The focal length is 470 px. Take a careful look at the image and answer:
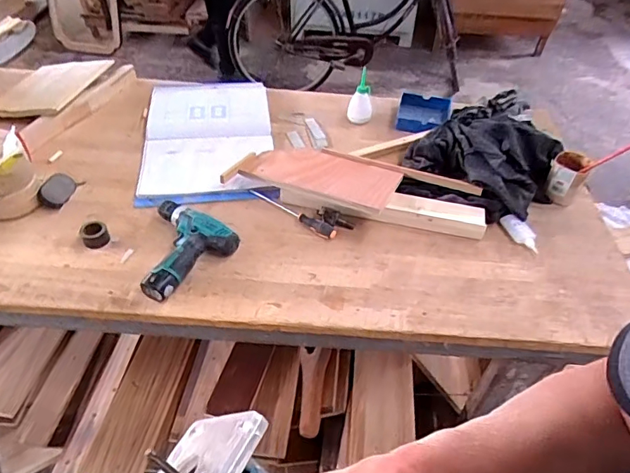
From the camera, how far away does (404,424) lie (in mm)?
1045

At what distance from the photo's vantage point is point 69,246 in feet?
2.92

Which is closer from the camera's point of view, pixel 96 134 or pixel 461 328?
pixel 461 328

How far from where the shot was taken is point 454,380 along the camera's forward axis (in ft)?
4.35

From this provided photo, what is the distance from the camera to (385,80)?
2.81m

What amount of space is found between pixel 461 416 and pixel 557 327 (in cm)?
41.1

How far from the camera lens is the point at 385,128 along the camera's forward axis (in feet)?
3.98

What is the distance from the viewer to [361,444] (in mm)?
1011

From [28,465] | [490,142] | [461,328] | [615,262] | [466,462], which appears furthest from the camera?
[28,465]

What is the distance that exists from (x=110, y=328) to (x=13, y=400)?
0.40 meters

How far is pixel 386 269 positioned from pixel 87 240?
554mm

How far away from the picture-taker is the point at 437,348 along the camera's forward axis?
2.731 ft

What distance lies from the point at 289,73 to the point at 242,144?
61.53 inches

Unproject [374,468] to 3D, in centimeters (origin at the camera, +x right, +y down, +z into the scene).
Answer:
(4.5, 17.4, 35.0)

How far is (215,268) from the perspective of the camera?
88.0cm

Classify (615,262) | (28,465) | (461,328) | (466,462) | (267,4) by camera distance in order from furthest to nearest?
1. (267,4)
2. (28,465)
3. (615,262)
4. (461,328)
5. (466,462)

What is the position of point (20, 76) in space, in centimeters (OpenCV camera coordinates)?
(-72.2, -39.2, 120.4)

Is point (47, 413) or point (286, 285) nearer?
point (286, 285)

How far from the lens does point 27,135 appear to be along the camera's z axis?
107.4 cm

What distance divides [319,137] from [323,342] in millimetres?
535

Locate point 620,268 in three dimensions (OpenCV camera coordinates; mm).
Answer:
(610, 65, 915)

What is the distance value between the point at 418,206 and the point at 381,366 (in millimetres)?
378
